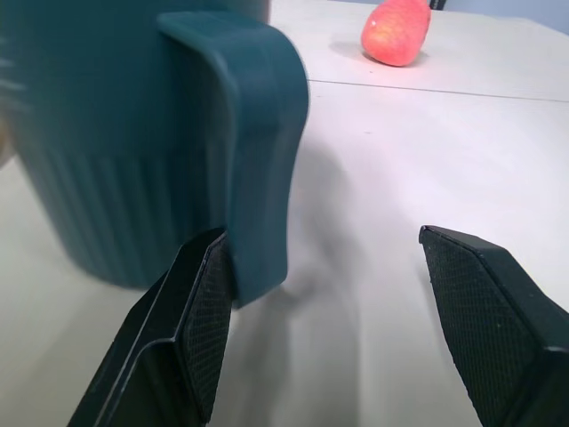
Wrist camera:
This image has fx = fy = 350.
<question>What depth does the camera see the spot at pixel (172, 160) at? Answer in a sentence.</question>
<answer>The range from the camera to the spot at pixel (172, 160) is 8.9 centimeters.</answer>
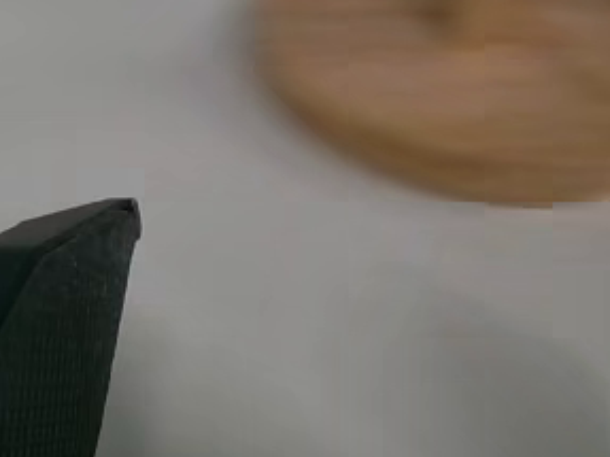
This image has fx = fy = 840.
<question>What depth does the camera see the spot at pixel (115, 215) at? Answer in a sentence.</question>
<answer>The range from the camera to the spot at pixel (115, 215) is 9.8 centimeters.</answer>
